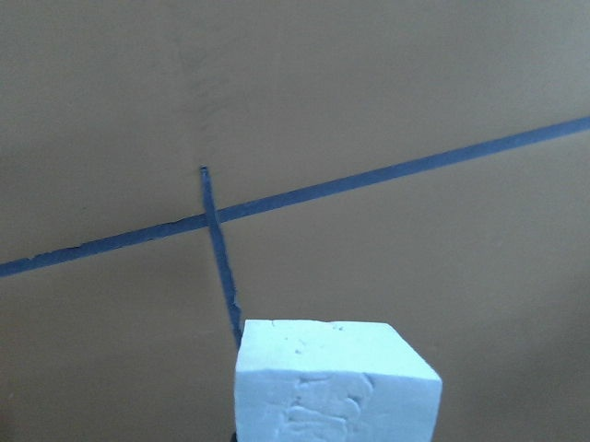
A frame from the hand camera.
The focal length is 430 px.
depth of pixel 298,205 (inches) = 12.4
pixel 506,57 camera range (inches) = 12.5
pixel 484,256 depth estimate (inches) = 12.7
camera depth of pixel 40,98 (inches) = 12.0
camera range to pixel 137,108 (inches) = 12.1
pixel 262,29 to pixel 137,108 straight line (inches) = 4.2
